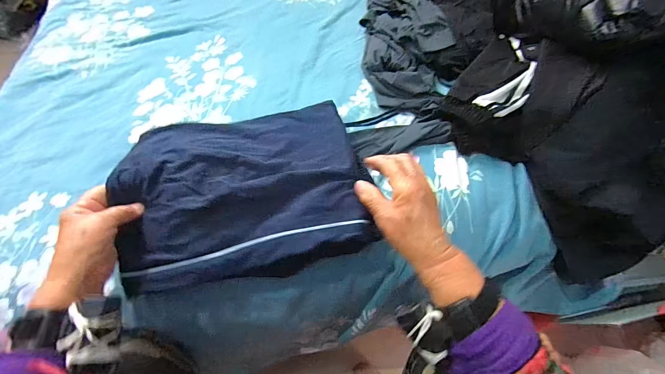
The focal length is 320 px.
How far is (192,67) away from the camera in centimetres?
70.0

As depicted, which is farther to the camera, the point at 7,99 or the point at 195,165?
the point at 7,99

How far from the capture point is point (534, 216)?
0.467m

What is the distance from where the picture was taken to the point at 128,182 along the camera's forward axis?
40.7 centimetres

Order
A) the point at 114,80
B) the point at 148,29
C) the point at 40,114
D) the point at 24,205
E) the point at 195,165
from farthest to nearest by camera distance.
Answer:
the point at 148,29, the point at 114,80, the point at 40,114, the point at 24,205, the point at 195,165

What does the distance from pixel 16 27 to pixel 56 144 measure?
177.0 centimetres

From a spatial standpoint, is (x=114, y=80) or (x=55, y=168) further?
(x=114, y=80)

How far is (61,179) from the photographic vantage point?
1.716ft

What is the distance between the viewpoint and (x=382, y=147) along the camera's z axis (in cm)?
51.8

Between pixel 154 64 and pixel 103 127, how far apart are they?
20.6 cm

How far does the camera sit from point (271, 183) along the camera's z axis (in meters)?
0.426

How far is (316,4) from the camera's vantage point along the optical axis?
2.649 ft

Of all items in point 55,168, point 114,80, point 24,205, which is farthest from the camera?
point 114,80

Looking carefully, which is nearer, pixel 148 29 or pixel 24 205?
pixel 24 205

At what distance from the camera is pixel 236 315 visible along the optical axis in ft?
1.493

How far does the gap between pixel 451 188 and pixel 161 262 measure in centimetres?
41.3

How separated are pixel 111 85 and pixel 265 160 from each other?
460mm

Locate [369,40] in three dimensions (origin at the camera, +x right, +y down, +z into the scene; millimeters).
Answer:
(80, -318, 686)

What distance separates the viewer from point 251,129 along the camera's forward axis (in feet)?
1.650

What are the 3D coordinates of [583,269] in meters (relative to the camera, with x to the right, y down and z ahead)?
(0.382, 0.125, 0.480)

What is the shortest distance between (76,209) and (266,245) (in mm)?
218

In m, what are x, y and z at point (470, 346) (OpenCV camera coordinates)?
(0.130, 0.151, 0.299)

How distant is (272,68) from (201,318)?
503 millimetres
